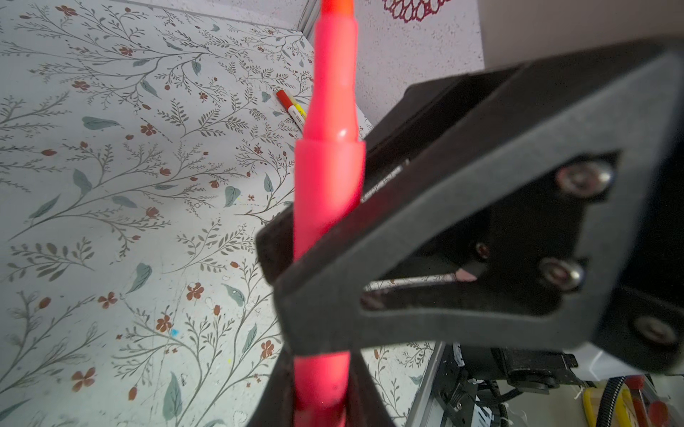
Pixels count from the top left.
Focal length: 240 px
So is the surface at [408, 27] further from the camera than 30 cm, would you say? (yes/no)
yes
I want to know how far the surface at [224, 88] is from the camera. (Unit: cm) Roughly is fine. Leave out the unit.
41
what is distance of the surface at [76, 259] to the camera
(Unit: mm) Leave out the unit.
212
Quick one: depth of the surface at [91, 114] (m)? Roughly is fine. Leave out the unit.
0.27
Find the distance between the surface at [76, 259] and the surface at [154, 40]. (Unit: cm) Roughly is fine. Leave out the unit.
34
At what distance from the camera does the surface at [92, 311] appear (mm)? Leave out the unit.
202
